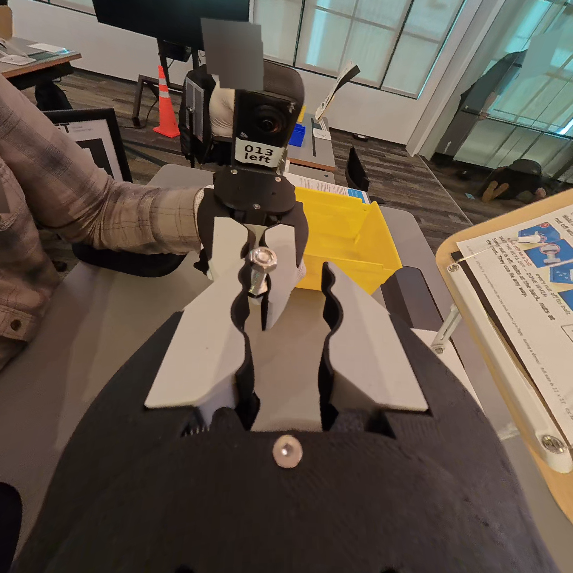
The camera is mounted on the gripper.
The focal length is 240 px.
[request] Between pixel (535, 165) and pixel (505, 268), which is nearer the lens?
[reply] pixel (505, 268)
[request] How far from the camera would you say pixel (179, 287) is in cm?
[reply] 42.4 centimetres
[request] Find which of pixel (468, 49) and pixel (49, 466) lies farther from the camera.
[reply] pixel (468, 49)
